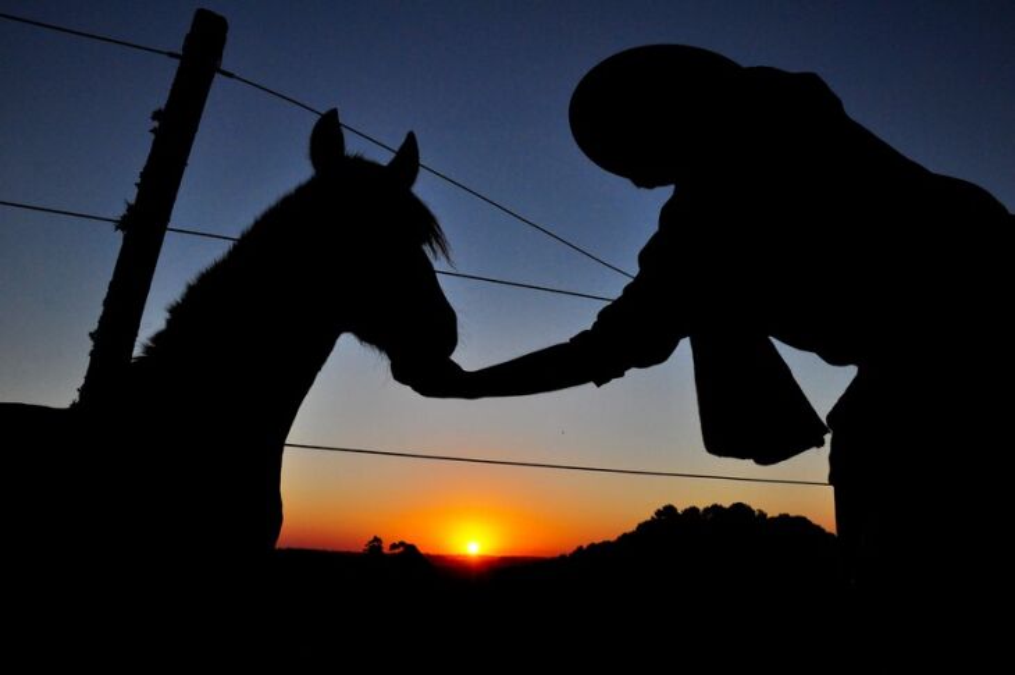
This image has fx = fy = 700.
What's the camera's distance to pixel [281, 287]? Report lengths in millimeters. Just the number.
1732

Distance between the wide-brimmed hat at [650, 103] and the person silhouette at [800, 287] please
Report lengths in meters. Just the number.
0.464

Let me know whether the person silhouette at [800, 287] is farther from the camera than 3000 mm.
No

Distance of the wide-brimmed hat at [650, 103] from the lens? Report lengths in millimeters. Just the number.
1359

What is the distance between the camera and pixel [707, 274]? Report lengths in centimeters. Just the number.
128.7

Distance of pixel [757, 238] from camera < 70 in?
Yes

